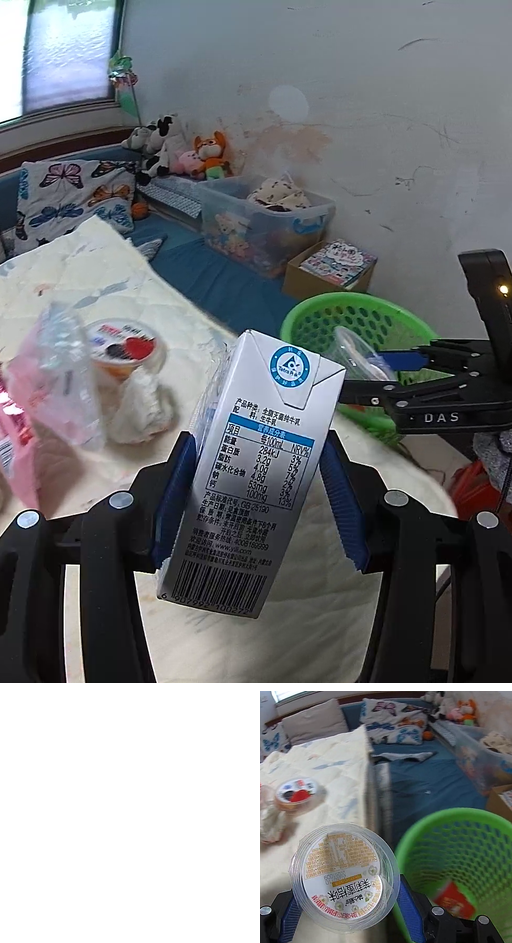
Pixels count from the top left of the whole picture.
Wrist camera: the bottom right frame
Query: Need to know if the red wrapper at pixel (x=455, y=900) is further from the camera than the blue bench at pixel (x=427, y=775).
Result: Nope.
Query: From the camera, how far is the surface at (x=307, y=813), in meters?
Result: 0.256 metres or so.
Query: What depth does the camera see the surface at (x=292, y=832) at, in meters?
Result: Approximately 0.229 metres.
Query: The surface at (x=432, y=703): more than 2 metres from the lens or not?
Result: Nope.
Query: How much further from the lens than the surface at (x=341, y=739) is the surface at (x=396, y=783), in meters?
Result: By about 0.349 metres.
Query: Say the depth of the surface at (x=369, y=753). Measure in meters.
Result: That's 0.408 metres.
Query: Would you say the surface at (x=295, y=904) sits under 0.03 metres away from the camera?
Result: Nope.
